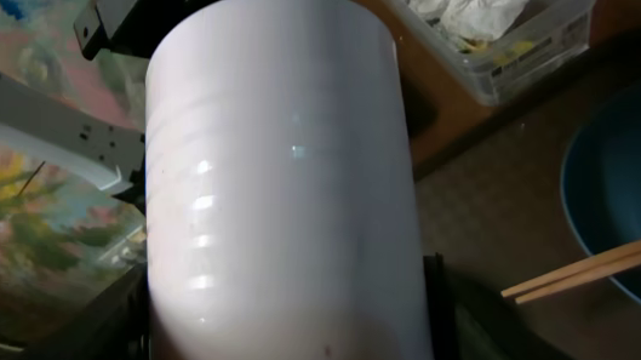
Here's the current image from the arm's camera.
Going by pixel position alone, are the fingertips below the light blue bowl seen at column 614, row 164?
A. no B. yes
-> B
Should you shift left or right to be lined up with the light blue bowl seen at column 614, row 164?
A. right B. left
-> A
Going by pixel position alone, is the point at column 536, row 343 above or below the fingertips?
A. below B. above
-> A
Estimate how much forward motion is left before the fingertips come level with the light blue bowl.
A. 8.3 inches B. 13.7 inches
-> A
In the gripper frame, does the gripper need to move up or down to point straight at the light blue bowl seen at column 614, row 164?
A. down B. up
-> A
